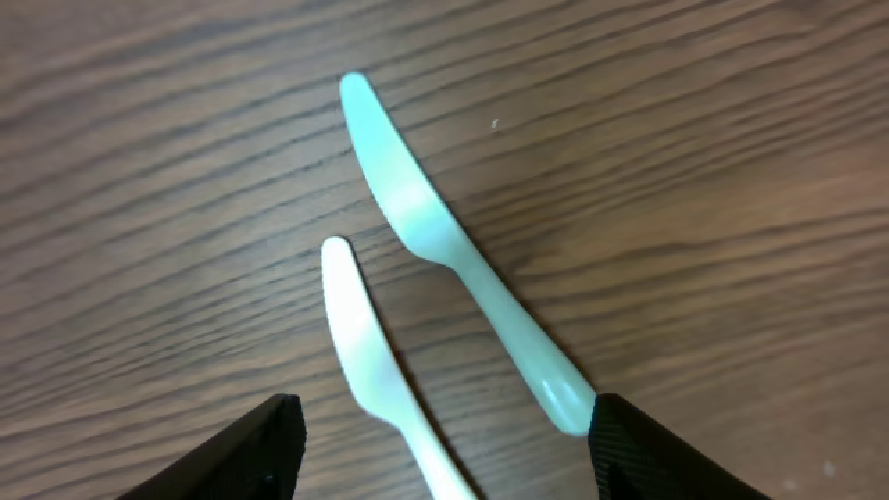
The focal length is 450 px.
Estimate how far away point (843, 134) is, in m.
0.182
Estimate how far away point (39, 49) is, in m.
0.158
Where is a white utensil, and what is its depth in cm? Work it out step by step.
Position in the image: (378, 384)
Edge pixels: (353, 392), (399, 369)
Span in the image = √((399 - 353)² + (392 - 369)²) = 51 px
Real span ≈ 2.1 cm
Depth = focal length · real span / span in the image = 450 · 2.1 / 51 = 18.5 cm
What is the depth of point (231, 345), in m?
0.181
